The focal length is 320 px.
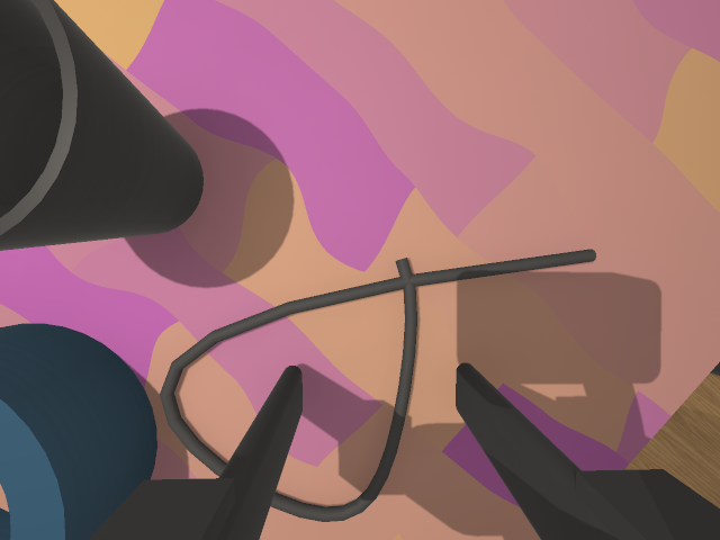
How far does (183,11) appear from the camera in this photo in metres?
0.14

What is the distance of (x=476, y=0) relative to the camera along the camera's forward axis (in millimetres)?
144

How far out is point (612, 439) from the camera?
0.506 ft

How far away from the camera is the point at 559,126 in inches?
5.80

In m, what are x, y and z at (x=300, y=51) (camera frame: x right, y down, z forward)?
(-0.027, -0.099, 0.144)

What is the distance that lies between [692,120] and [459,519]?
0.718 feet

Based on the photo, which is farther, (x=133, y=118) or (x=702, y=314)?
(x=702, y=314)

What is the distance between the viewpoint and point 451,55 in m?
0.14

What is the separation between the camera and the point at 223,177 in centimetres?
14.5

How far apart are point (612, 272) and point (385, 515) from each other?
0.523ft

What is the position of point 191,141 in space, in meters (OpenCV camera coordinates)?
(-0.076, -0.059, 0.145)

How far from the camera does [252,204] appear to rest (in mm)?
146

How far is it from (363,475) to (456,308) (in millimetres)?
91

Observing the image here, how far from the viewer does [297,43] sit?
0.14m

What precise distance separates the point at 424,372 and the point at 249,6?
18.6cm

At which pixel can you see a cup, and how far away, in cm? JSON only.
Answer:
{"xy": [97, 146], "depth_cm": 7.5}

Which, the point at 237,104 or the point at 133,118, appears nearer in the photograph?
the point at 133,118
